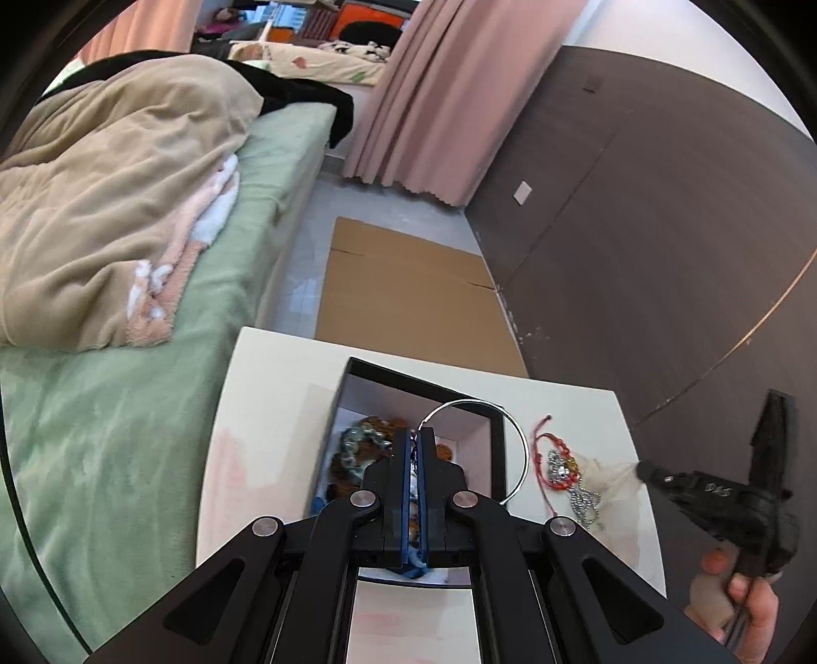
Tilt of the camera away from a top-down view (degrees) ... 46
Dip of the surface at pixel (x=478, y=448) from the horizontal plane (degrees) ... 90
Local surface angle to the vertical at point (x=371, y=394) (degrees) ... 4
